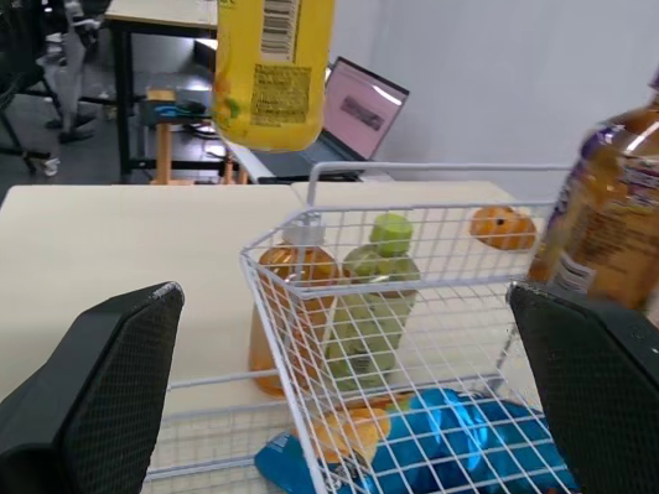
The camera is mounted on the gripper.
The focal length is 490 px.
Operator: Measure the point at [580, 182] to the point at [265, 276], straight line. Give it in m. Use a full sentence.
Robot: Going straight from the point at [580, 182] to the point at [265, 276] covers 0.156 m.
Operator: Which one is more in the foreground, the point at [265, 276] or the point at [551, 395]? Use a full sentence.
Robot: Of the point at [551, 395] and the point at [265, 276], the one nearer the lens is the point at [551, 395].
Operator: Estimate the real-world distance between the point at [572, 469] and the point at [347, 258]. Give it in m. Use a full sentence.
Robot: Between the point at [572, 469] and the point at [347, 258], the distance is 0.278 m.
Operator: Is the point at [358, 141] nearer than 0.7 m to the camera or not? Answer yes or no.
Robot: no
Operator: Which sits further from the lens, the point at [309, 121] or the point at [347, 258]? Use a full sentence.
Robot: From the camera's viewpoint, the farther of the point at [347, 258] and the point at [309, 121] is the point at [347, 258].
